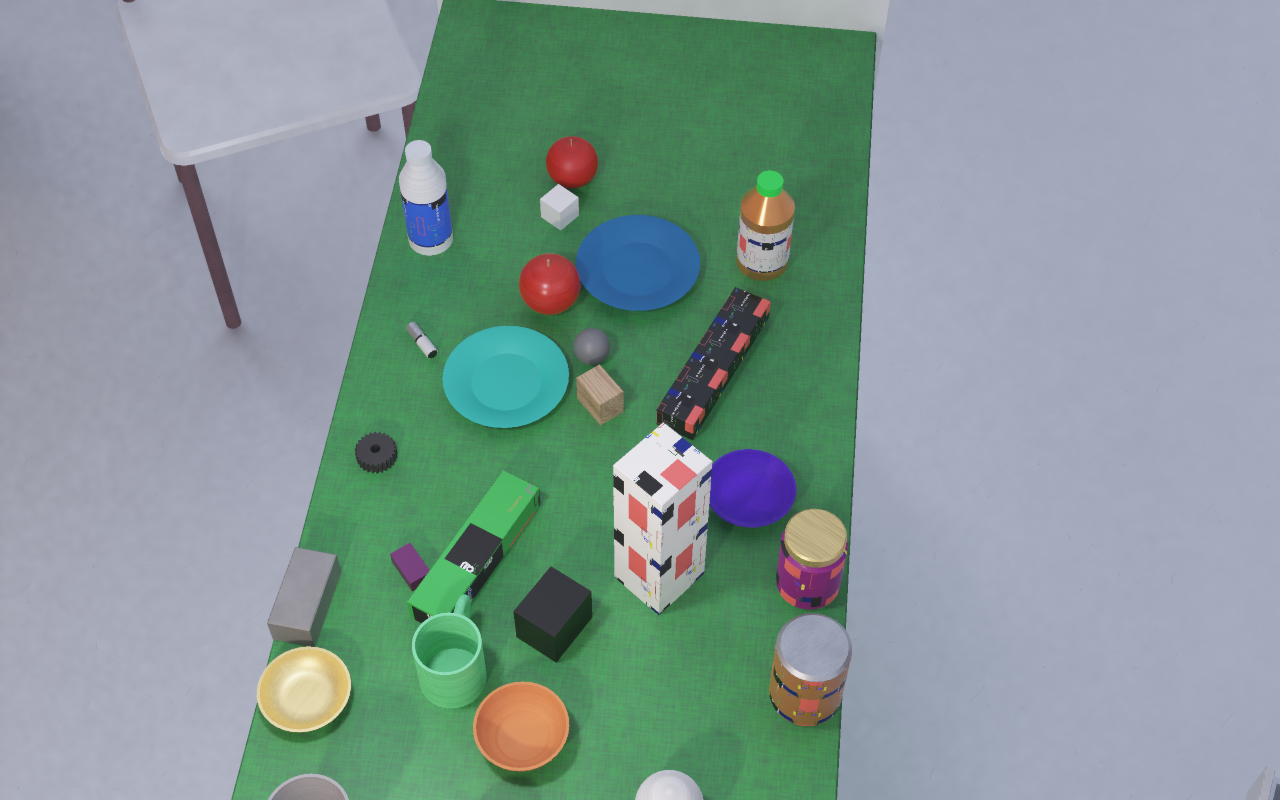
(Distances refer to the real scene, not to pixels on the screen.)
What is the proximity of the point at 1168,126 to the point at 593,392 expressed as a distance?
1952 millimetres

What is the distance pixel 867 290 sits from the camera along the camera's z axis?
319.0 centimetres

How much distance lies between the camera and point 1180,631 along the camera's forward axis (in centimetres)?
278.6

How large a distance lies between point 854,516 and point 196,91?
130.4 cm

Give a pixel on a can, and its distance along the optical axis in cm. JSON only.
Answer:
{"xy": [810, 669], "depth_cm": 165.3}

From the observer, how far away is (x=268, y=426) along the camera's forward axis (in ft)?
9.863

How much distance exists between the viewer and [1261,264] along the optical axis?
323.1 cm

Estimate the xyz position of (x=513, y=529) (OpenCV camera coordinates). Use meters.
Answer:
(-0.135, 0.139, 1.839)

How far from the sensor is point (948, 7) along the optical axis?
363.2 centimetres

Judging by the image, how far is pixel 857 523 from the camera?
2900 millimetres

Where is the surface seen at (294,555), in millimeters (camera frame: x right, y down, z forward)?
(-362, 163, 1803)

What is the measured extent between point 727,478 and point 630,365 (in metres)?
0.192

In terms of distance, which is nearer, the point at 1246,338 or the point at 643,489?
the point at 643,489

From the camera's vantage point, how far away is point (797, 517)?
5.770 feet

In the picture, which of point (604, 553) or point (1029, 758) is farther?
point (1029, 758)

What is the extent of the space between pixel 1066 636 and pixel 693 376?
112.0cm

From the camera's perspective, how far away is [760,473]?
75.02 inches

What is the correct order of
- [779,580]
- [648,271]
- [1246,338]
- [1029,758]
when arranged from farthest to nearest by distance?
[1246,338], [1029,758], [648,271], [779,580]

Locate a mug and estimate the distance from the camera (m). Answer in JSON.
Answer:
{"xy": [450, 657], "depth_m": 1.775}
